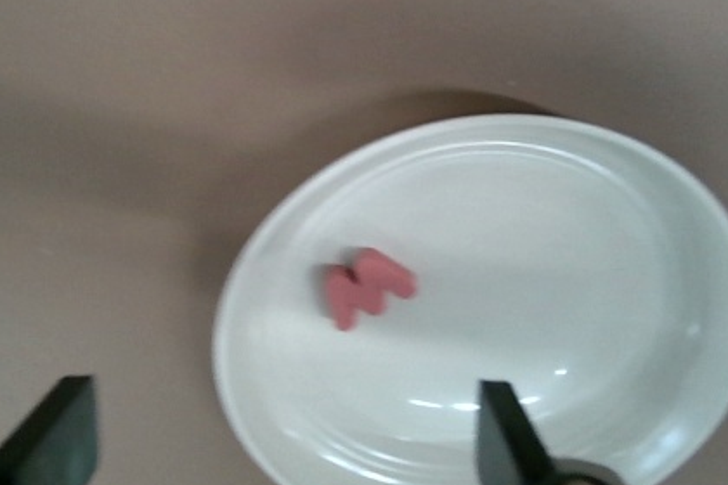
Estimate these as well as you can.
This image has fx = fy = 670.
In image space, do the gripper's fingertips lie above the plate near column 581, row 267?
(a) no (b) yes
(a) no
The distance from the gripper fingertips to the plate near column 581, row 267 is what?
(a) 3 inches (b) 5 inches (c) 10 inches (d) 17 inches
(b) 5 inches
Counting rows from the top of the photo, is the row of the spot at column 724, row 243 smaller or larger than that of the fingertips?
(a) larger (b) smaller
(b) smaller
